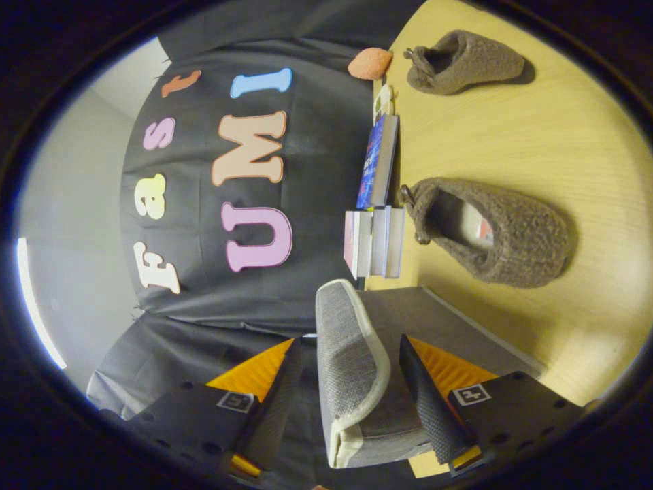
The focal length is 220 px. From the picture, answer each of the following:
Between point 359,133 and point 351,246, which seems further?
point 359,133

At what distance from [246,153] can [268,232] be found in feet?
1.338

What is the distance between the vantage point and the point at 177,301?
987 millimetres

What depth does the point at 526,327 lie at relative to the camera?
0.124m

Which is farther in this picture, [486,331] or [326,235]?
[326,235]

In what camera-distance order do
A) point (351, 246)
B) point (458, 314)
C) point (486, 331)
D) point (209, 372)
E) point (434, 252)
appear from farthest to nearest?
point (209, 372), point (351, 246), point (434, 252), point (458, 314), point (486, 331)

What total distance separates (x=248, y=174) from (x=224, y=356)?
0.885 metres

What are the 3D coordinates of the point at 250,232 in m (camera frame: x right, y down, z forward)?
(-0.332, -0.064, 0.934)

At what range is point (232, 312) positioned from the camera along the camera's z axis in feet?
3.226

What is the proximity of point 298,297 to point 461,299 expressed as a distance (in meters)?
0.850

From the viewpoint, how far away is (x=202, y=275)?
0.967 metres

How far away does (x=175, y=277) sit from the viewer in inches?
38.02

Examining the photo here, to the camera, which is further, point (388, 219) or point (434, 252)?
point (388, 219)

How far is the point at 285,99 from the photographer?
0.771 m

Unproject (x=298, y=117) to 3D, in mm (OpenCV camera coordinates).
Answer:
(-134, -622, 801)

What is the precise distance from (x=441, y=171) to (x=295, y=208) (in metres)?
0.692

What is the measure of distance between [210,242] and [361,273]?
2.532ft

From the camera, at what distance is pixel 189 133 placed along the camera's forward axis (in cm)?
77.9

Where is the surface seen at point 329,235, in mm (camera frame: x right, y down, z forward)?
(12, -45, 951)

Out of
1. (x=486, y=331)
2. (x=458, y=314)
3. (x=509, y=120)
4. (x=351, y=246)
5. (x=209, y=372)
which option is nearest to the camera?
(x=509, y=120)

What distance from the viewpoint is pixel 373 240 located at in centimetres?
45.8

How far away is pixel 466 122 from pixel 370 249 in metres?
0.335

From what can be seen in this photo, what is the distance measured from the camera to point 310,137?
0.831 metres
